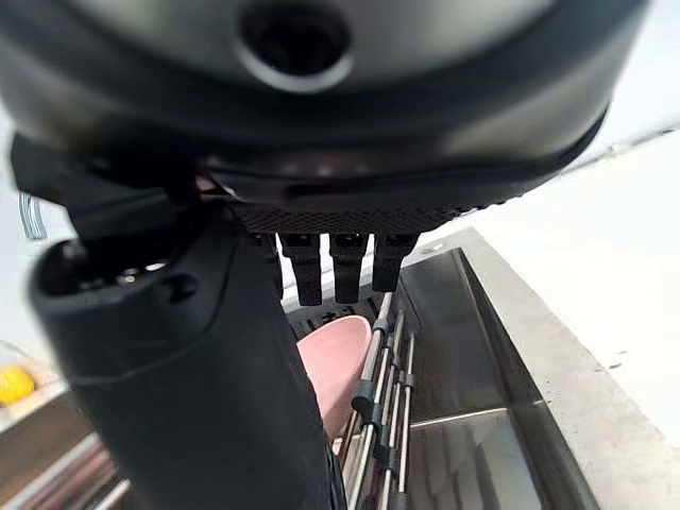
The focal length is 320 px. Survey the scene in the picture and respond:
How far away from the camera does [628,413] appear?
3.58 inches

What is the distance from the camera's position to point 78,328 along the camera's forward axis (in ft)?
0.149

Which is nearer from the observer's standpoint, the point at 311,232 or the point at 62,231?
the point at 311,232

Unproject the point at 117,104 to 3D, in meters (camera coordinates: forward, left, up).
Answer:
(0.044, 0.030, 0.022)

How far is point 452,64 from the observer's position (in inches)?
1.71

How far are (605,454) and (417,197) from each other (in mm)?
86

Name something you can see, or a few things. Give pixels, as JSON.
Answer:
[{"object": "plate", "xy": [335, 367]}]

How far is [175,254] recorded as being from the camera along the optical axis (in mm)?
51

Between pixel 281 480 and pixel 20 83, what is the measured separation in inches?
3.08

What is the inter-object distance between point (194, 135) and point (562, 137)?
62 mm

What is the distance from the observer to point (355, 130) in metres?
0.049

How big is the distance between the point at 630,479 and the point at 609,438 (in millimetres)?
12

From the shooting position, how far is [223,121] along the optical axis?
46 mm

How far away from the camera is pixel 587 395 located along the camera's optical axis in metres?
0.104

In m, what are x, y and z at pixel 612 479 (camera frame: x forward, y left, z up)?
(0.079, -0.068, -0.053)

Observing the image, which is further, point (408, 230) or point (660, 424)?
point (660, 424)

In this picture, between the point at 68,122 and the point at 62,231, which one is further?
the point at 62,231

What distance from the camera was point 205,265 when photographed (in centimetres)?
5.3
